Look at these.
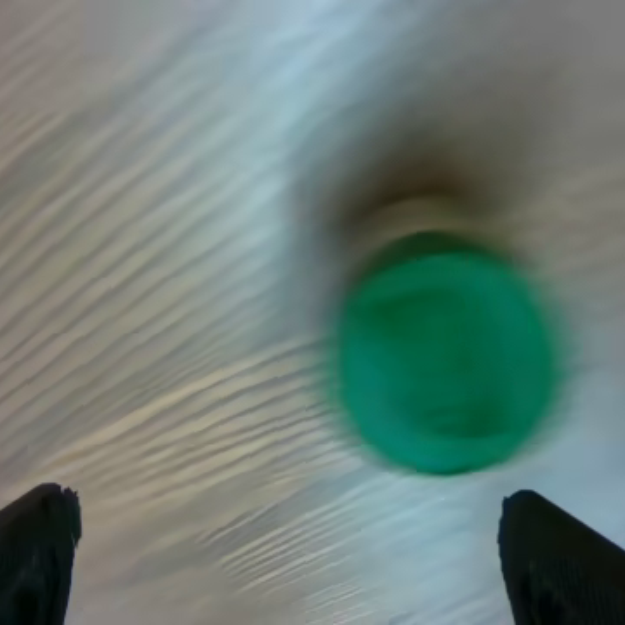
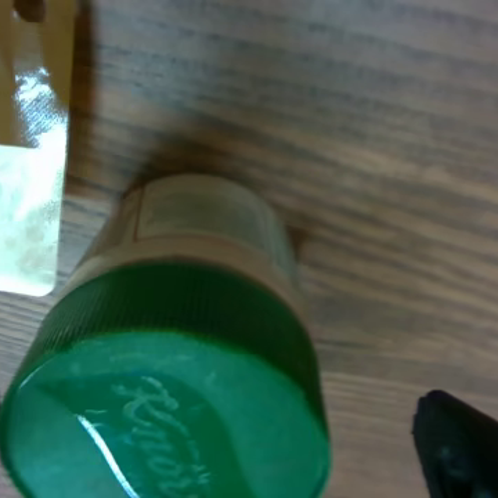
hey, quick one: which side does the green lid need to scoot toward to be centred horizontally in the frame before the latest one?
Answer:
left
